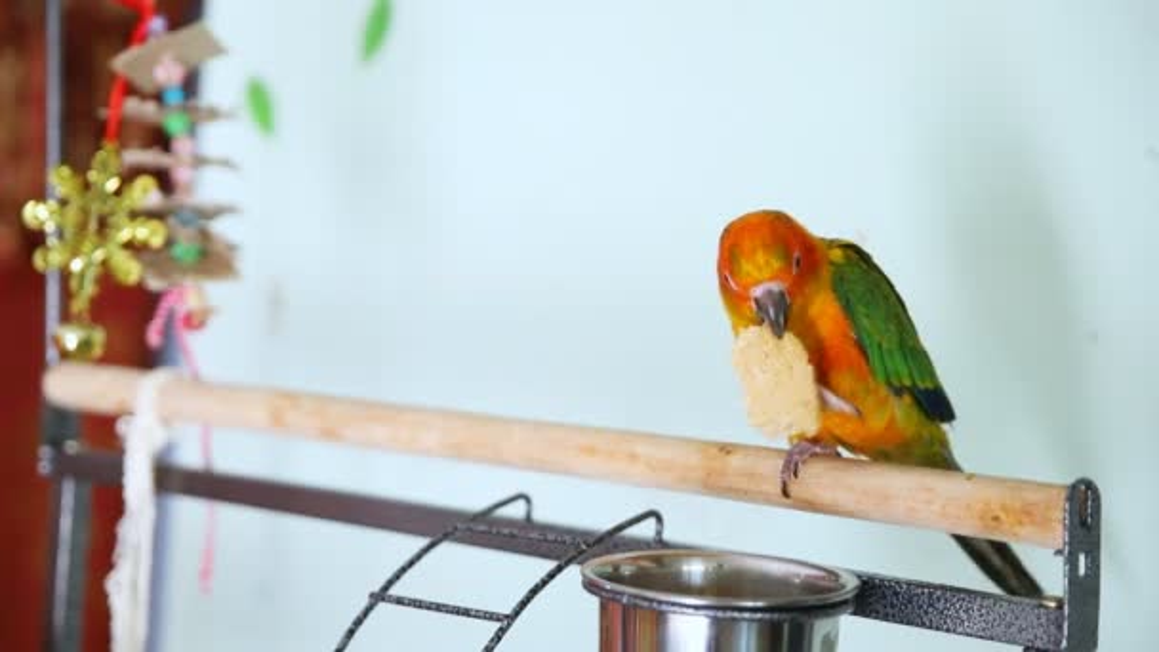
Operator: Determine the distance from the gold tinsel ornament at (92, 239) to point (925, 496). Measure in m. No need to be exact. Number only.
Robot: 0.6
Operator: So how far is the hanging wooden block at (172, 46) from the wooden dowel at (601, 454) in m? No need to be exact. Number only.
Robot: 0.4
Operator: I'd like to know which is nearer the camera: the wooden dowel at (601, 454) or the gold tinsel ornament at (92, 239).
Robot: wooden dowel
Operator: What's the as-the-crow-flies distance from point (1114, 353) to point (359, 304) in m? No need to be exact. Number only.
Robot: 0.6
Operator: Which is further into the scene, point (925, 496) or the hanging wooden block at (172, 46)?
Robot: hanging wooden block at (172, 46)
Operator: Find the depth of point (359, 304). Measure in m. No need to be exact. Number only.
Robot: 1.5
